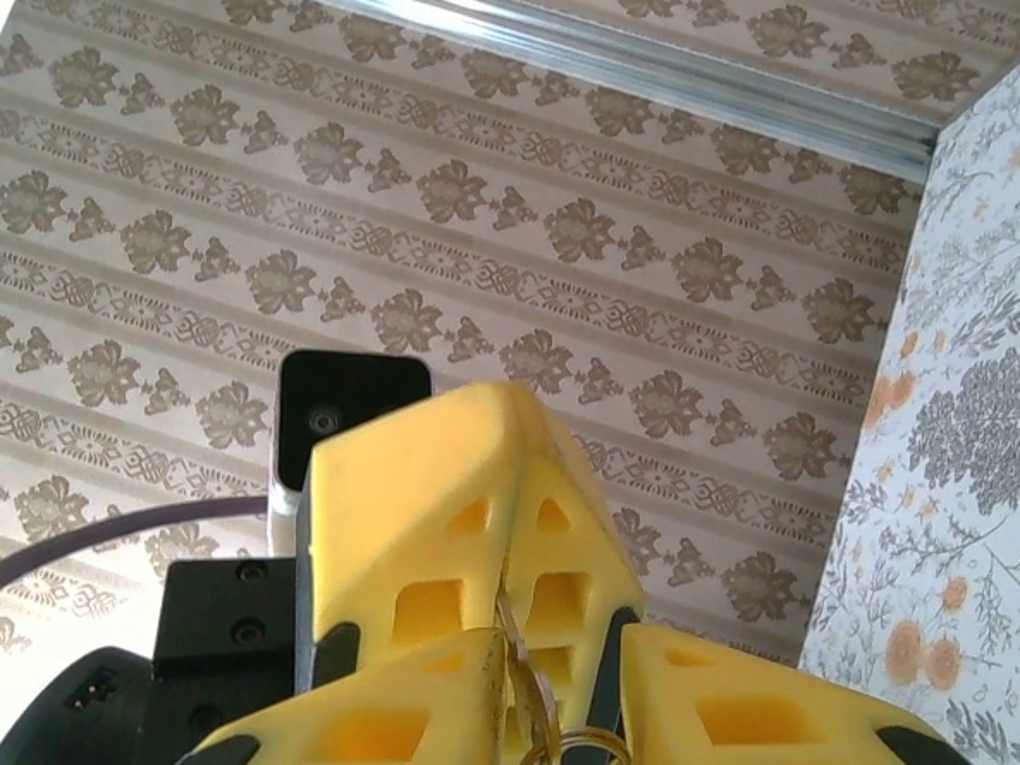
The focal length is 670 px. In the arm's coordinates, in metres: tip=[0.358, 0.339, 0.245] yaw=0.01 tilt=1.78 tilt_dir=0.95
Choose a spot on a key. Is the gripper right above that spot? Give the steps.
Key: pixel (522, 667)
Spot straight below the gripper: (563, 655)
Gap right in the image: about -0.004 m
Gap up in the image: about 0.004 m
Image right, in the arm's axes = (cos(yaw), sin(yaw)) = (cos(0.01), sin(0.01)) = (1.000, 0.010)
Image up, in the arm's axes = (-sin(yaw), cos(yaw)) = (-0.010, 1.000)
Move = gap right * image right + gap up * image up = -0.004 * (1.000, 0.010) + 0.004 * (-0.010, 1.000) = (-0.004, 0.004) m
Goal = tip + move = (0.358, 0.339) + (-0.004, 0.004) = (0.354, 0.343) m
Length of the move = sqrt((-0.004)^2 + 0.004^2) = 0.006 m
Lined up (within 0.02 m)? 0.006 < 0.02, so yes
